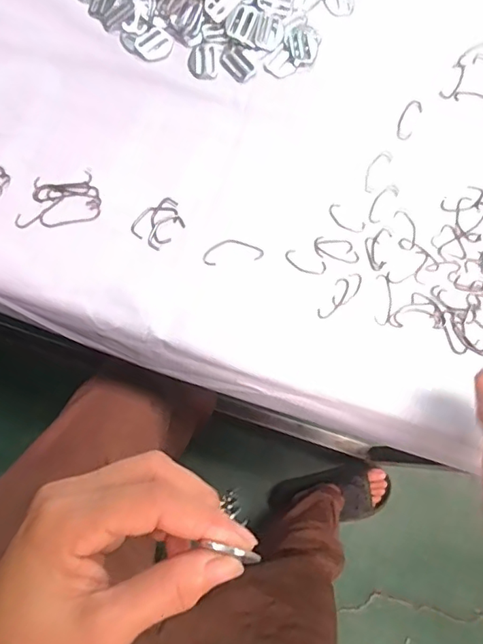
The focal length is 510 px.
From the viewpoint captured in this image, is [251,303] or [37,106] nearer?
[251,303]

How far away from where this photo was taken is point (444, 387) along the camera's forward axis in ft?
1.181

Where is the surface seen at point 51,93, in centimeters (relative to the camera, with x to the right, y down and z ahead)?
(-15.6, -18.8, 42.3)

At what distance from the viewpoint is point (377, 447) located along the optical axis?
39.68 inches

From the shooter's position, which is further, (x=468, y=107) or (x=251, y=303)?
(x=468, y=107)

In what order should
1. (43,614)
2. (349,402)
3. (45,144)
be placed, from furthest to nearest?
1. (45,144)
2. (349,402)
3. (43,614)

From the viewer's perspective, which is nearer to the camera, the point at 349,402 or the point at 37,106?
the point at 349,402

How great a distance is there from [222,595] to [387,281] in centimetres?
36.7

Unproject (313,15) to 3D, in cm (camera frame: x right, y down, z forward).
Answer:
(6.3, -26.5, 44.5)

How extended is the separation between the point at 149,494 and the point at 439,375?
0.800ft

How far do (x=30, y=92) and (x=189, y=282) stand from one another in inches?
8.33

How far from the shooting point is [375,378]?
0.368 meters

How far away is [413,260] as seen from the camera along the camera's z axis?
0.394 metres

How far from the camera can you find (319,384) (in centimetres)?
37.2

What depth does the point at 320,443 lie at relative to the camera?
1.020 meters

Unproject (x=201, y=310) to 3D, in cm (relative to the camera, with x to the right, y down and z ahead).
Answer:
(-3.0, -0.9, 37.6)

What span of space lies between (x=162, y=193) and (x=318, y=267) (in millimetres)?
133

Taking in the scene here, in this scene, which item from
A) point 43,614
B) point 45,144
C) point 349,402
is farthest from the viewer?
point 45,144

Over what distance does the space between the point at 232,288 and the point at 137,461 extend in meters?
0.186

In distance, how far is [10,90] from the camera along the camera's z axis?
420 millimetres

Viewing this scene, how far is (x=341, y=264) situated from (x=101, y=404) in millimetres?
268

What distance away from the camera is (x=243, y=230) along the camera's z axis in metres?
0.395

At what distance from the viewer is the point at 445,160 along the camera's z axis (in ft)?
1.362
